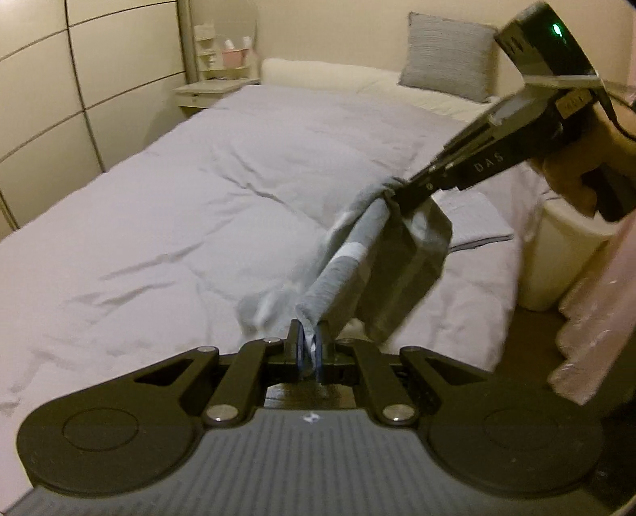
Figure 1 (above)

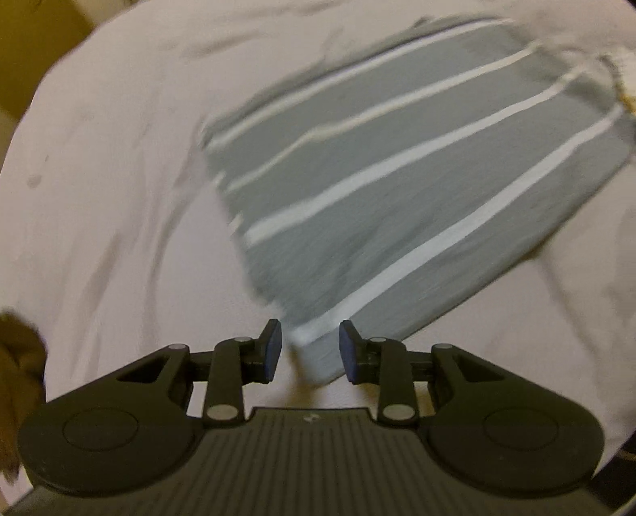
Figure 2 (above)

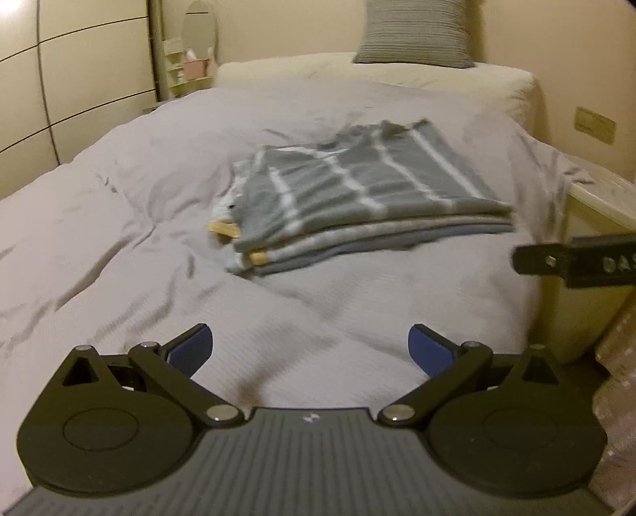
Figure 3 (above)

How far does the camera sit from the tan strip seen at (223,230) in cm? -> 32.0 cm.
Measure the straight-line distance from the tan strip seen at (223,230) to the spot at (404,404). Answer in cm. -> About 29.2 cm apart.
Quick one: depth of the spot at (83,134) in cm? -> Looks like 136.5 cm.
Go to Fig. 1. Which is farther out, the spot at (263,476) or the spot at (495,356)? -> The spot at (495,356) is further away.
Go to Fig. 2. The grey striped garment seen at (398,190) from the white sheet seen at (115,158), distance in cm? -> The distance is about 37.9 cm.
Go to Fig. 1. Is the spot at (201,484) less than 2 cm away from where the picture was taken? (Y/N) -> N
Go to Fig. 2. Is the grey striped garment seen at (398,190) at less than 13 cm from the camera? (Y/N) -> N
